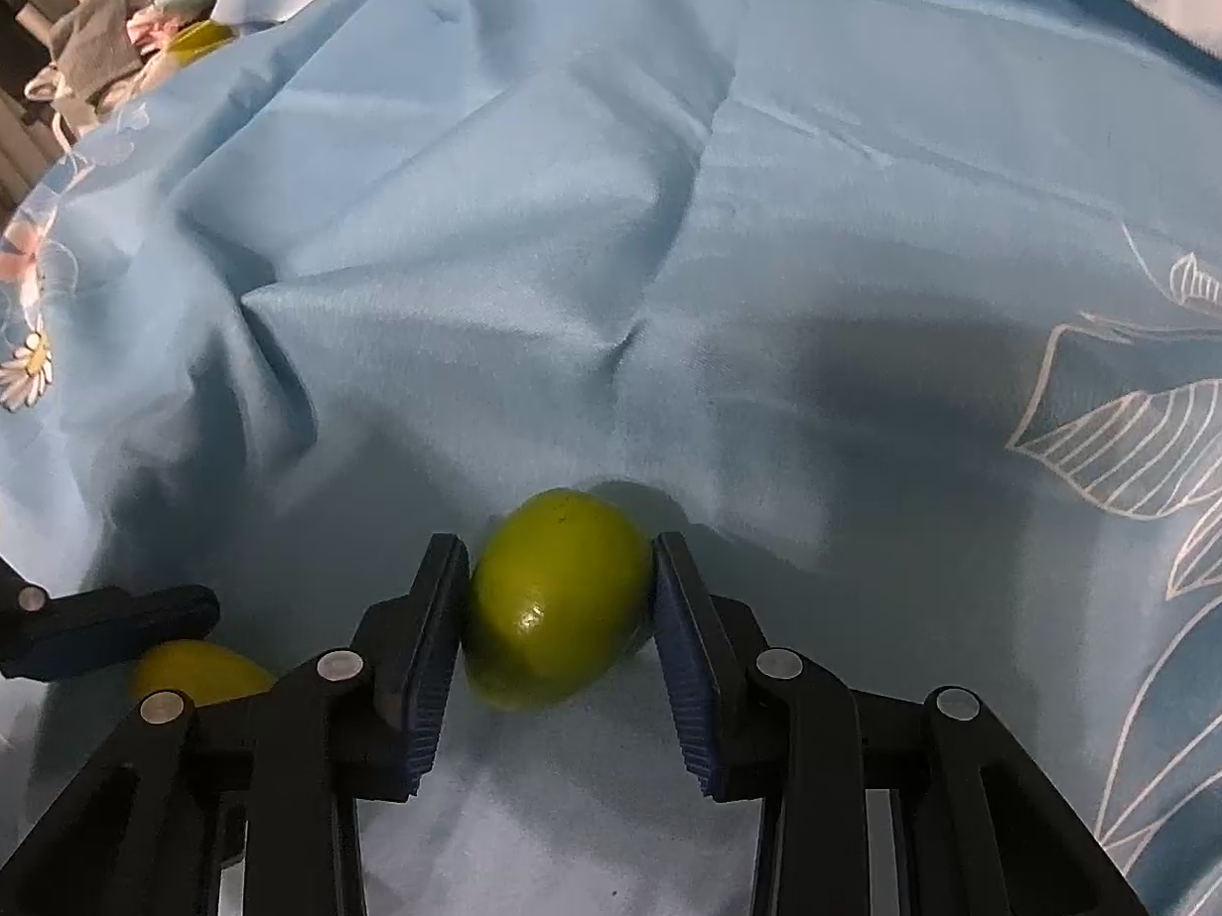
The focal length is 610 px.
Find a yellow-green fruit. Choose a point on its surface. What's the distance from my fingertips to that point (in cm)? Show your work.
Where the fingertips would meet: pixel (562, 561), depth ≈ 12.9 cm
Yellow-green fruit: pixel (562, 575), depth ≈ 10.1 cm
Ahead = object depth − fingertip depth = 10.1 − 12.9 = -2.8 cm
Right of the fingertips ≈ 0.0 cm
Down from the fingertips ≈ -0.6 cm
Total distance = √(ahead² + right² + down²) = √((-2.8)² + 0.0² + (-0.6)²) = 2.9 cm
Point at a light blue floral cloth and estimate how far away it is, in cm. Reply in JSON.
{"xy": [689, 168], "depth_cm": 16.4}
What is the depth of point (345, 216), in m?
0.176
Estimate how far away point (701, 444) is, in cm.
12.1
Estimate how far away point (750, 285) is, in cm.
12.3
